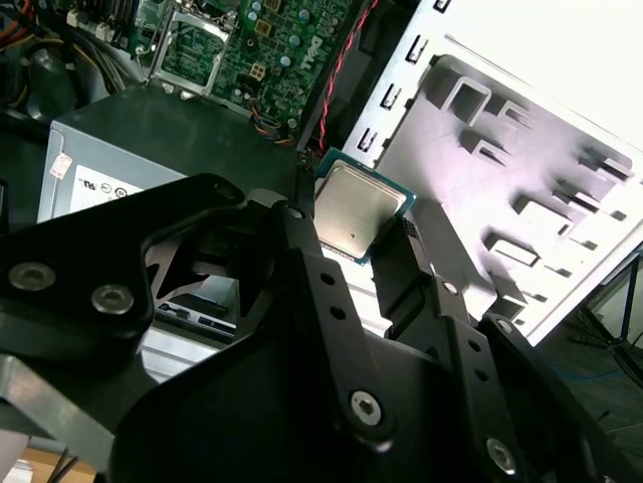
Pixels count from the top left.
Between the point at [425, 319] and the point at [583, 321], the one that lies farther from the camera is the point at [583, 321].
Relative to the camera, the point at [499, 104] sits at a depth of 32.5 cm.
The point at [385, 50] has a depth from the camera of 18.3 cm.
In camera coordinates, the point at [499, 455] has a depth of 6.7 cm.
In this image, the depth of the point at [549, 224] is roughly 39.3 cm.
